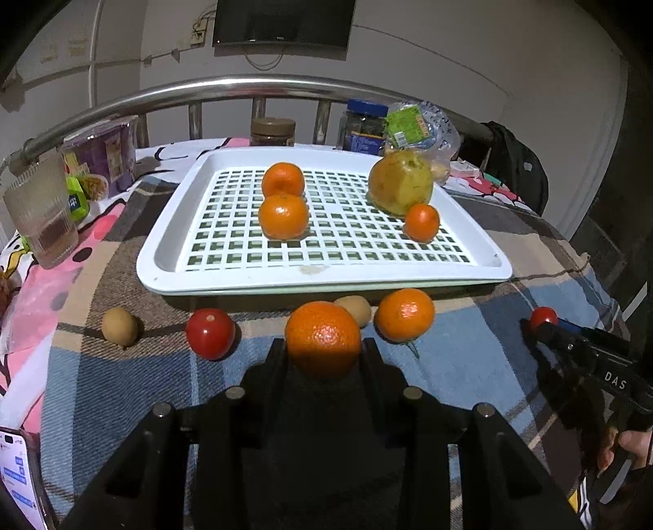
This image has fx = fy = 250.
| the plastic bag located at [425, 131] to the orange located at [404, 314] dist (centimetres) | 36.9 |
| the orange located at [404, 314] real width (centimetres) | 3.9 |
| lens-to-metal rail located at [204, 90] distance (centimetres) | 36.1 |
